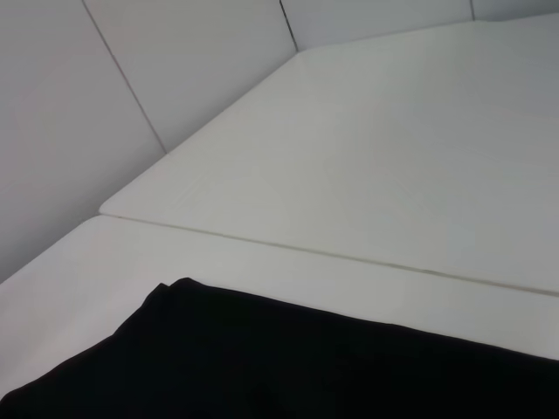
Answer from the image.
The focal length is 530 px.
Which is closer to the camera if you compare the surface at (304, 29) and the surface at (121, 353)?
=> the surface at (121, 353)
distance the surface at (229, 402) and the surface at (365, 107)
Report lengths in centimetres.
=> approx. 51.1cm
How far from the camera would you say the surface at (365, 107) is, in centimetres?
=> approx. 78.5cm
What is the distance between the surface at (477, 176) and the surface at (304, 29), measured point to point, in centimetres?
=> approx. 69.8cm
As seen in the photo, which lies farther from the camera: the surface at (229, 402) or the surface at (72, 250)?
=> the surface at (72, 250)
